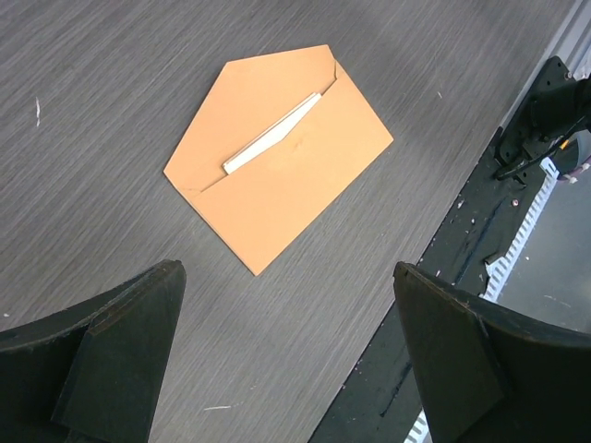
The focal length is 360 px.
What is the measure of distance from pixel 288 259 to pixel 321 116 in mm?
152

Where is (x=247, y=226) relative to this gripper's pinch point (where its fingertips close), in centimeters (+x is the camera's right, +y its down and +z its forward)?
(-4.2, -1.5, 19.5)

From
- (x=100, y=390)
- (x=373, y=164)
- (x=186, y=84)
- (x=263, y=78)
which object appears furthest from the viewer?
(x=373, y=164)

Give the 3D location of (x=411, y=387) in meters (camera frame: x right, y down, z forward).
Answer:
(0.129, 0.183, 0.403)

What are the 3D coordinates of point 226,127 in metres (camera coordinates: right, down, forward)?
(-0.065, -0.089, 0.339)

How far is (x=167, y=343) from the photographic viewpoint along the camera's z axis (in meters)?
0.130

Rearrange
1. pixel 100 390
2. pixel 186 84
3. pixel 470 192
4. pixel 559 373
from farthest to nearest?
pixel 470 192 > pixel 186 84 > pixel 100 390 > pixel 559 373

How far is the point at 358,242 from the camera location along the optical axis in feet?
1.281

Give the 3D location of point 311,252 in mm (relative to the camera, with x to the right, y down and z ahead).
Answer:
(16, 29, 369)

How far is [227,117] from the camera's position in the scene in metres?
0.338

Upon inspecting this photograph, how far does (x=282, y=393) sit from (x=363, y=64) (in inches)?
14.11

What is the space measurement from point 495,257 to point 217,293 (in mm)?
347

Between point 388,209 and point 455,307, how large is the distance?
0.321 m

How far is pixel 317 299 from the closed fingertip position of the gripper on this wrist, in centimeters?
22.9

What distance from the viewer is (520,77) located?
499mm

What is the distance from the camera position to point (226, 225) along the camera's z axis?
337mm

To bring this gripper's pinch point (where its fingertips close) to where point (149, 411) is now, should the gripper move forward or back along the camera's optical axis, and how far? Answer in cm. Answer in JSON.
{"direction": "back", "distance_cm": 3.7}

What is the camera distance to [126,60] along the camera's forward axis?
313 mm

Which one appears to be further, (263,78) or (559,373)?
(263,78)

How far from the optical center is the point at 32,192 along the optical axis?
0.282 meters

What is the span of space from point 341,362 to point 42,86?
36.8 cm

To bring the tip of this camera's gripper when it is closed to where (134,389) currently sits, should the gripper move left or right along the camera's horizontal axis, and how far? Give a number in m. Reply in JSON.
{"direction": "left", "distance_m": 0.043}

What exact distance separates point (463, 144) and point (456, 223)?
101 millimetres

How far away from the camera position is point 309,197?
36.9cm

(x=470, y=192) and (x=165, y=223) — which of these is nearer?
(x=165, y=223)

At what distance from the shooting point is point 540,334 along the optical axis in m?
0.071
